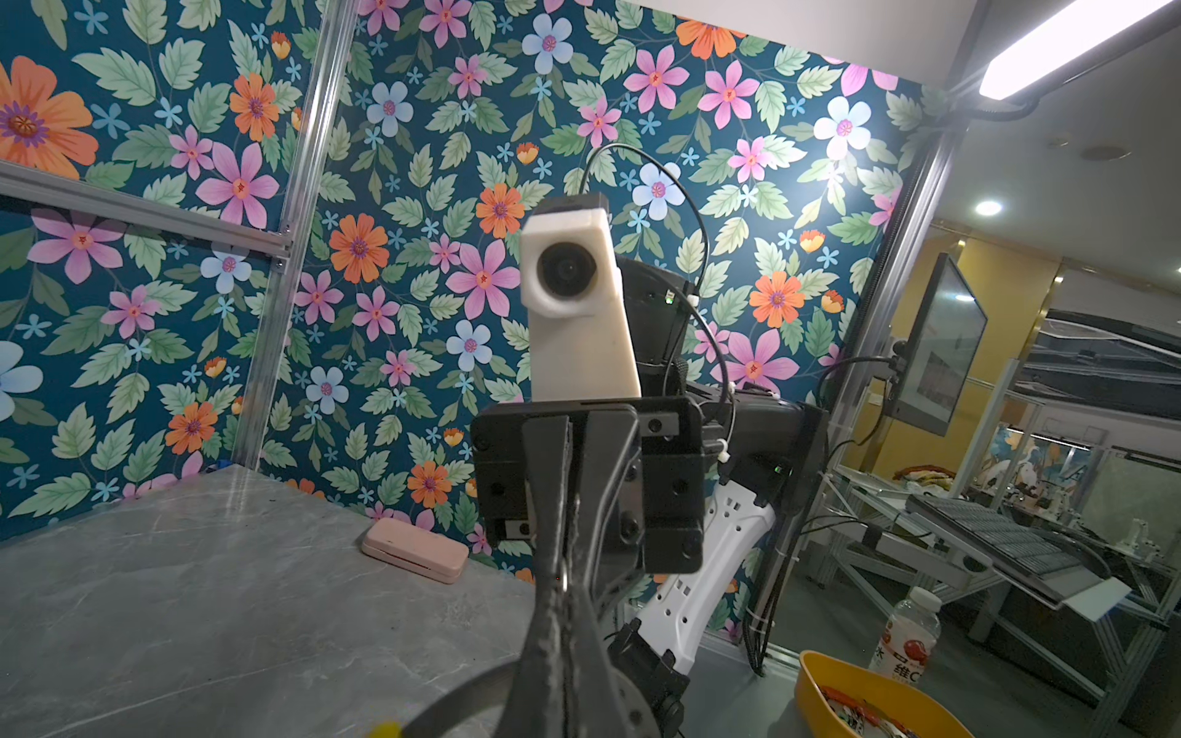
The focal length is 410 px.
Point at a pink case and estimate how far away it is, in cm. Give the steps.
Pixel: (400, 544)
Opposite edges: (367, 531), (463, 566)
Apparent size = sqrt((463 - 367)^2 + (566 - 531)^2) = 102 px
Actual size ≈ 16.5 cm
Distance from the camera = focal length * actual size / apparent size = 410 * 16.5 / 102 = 66.3 cm
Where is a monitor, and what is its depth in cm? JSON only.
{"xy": [949, 321], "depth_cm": 59.2}
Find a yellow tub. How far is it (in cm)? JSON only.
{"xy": [912, 708], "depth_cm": 66.3}
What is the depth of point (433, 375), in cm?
79.0
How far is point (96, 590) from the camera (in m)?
0.466
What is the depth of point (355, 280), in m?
0.787
